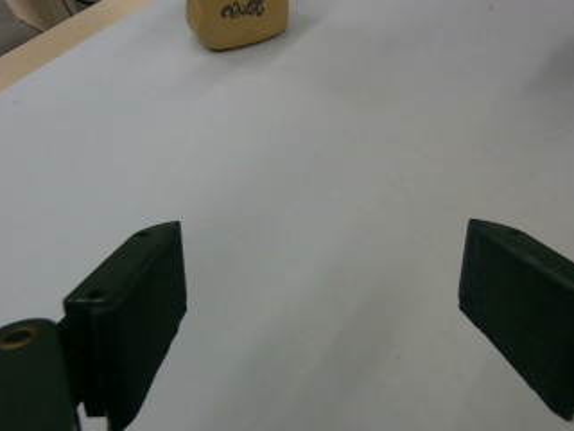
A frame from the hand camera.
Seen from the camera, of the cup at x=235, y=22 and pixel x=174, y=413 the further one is the cup at x=235, y=22.
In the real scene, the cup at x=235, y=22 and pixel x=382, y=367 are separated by 10.5 in, point to point.
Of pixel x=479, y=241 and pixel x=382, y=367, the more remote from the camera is pixel x=382, y=367.
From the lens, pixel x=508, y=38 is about 11.8 in away.
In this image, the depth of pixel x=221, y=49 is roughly 12.7 in.
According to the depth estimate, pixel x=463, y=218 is 8.4 in from the camera.
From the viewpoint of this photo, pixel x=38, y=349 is 2.4 in away.
